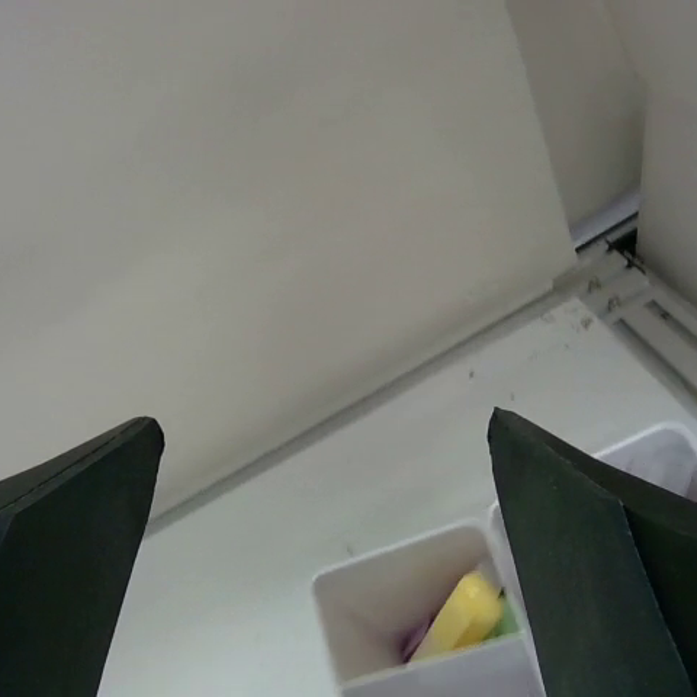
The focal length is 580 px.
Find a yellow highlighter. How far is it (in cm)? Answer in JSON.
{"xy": [472, 610], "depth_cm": 25.8}
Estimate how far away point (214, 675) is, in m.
0.431
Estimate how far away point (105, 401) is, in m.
0.470
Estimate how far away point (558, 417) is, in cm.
42.8
